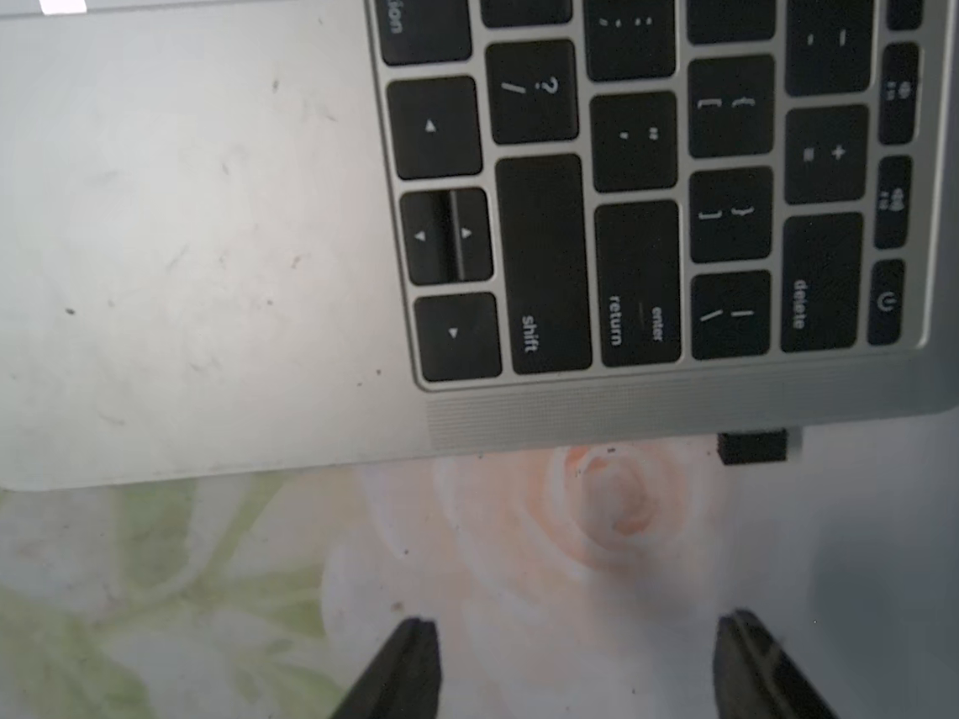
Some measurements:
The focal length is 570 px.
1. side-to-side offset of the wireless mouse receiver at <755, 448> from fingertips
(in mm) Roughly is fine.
Right: 43 millimetres
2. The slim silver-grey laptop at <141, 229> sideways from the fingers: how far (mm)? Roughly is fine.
Left: 83 millimetres
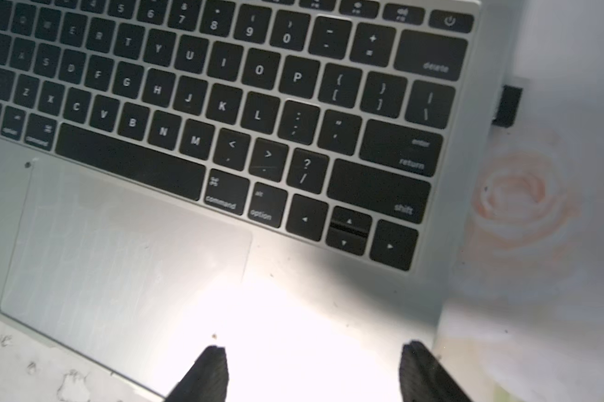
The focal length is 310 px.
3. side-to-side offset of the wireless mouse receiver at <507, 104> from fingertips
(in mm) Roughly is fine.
Right: 80 millimetres
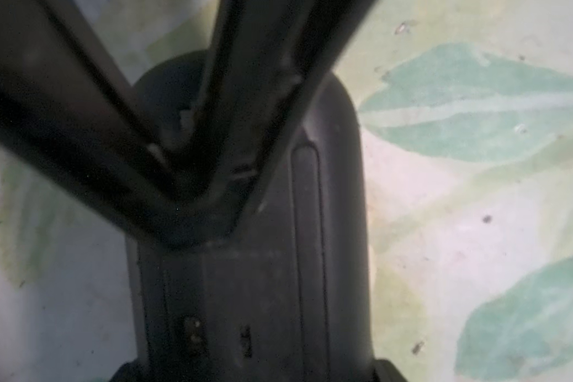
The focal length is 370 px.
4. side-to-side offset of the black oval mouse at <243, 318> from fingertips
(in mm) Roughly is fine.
Left: 3 millimetres
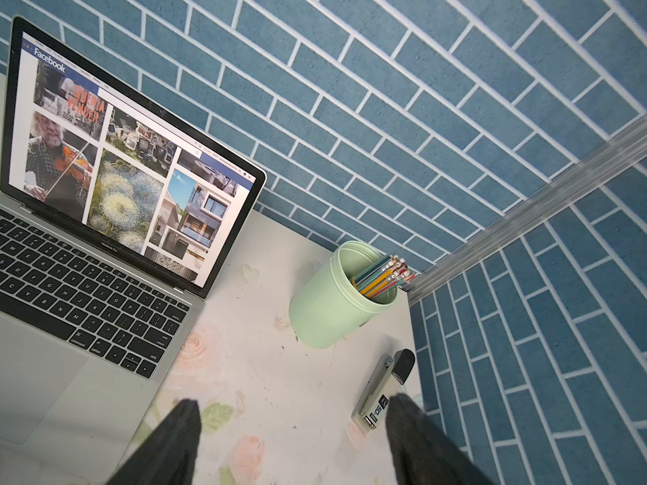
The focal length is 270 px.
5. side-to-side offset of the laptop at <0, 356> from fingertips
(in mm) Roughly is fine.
Left: 303 millimetres
